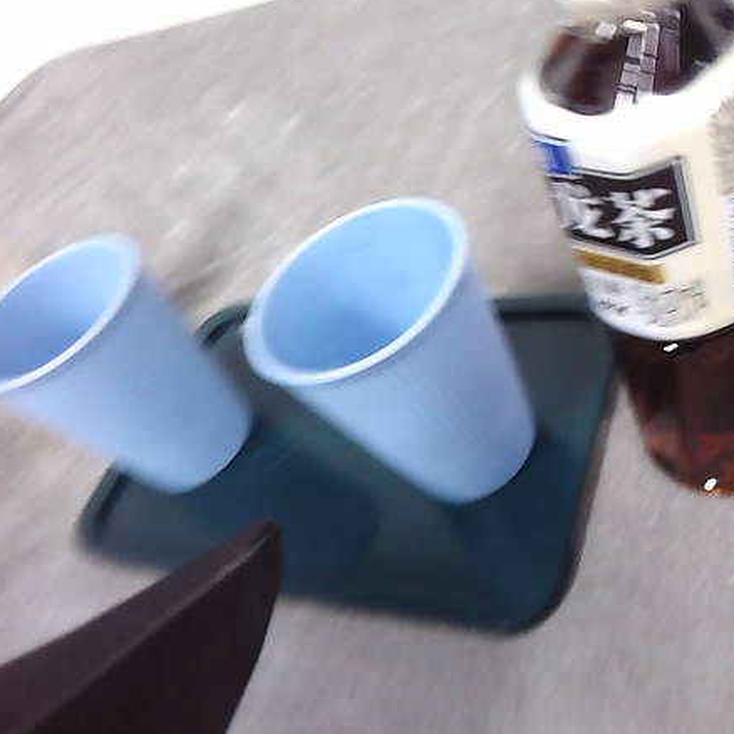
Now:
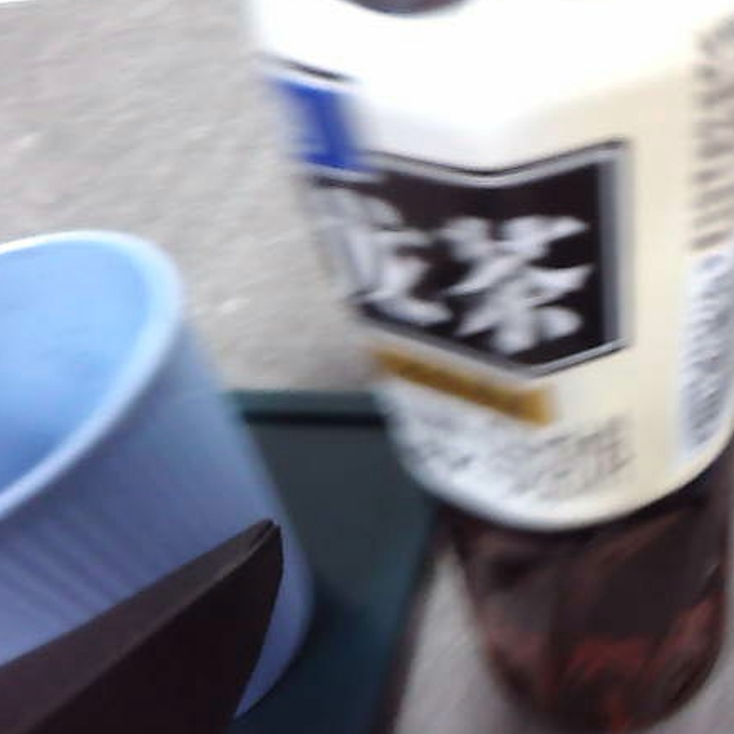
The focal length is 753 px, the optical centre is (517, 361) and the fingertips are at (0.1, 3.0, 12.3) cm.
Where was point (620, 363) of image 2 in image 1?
[695, 250]
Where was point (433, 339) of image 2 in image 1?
[606, 244]
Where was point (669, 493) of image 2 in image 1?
out of view
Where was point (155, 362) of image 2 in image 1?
[455, 277]
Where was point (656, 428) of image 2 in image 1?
[720, 284]
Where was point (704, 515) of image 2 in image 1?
out of view
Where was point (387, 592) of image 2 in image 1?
[583, 422]
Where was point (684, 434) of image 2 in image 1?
out of view
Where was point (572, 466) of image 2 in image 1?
[678, 306]
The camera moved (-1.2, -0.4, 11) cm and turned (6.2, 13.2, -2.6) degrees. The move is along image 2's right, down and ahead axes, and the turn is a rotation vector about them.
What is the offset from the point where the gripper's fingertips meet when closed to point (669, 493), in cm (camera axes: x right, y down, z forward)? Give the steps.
Same point in image 1: out of view, so can't triangulate
Depth ≈ 13.2 cm
Right of the camera = (x − centre x) × depth ÷ focal length = (669 − 517) × 13.2 ÷ 753 = 2.7 cm
Down from the camera = (y − centre y) × depth ÷ focal length = (493 − 361) × 13.2 ÷ 753 = 2.3 cm
Offset = (right, down, depth) − fingertips = (2.7, 2.3, 13.2) − (0.1, 3.0, 12.3) = (2.6, -0.7, 0.9) cm
Is that point where the fingertips would close? maybe
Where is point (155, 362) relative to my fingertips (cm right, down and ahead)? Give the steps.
Same point in image 1: (455, 277)
Lens distortion: small
Corrected for the turn = (455, 277) rotated by (-6.2, -13.2, 2.6) degrees = (277, 350)
Parallax in x = 277 − 155 = 122 px
Pixels from centre = 277 − 517 = -240 px
Depth = (focal length × move right − pixels from centre × move ahead) ÷ parallax = (753 × (-1.2) − (-240) × 11) ÷ 122 = (-903.6 − (-2640)) ÷ 122 = 1736.4 ÷ 122 = 14.2 cm
Right of the camera = (x − centre x) × depth ÷ focal length = (155 − 517) × 14.2 ÷ 753 = -6.8 cm
Down from the camera = (y − centre y) × depth ÷ focal length = (362 − 361) × 14.2 ÷ 753 = 0.0 cm
Offset = (right, down, depth) − fingertips = (-6.8, 0.0, 14.2) − (0.1, 3.0, 12.3) = (-6.9, -3.0, 1.9) cm
Is that point where the fingertips would close? no
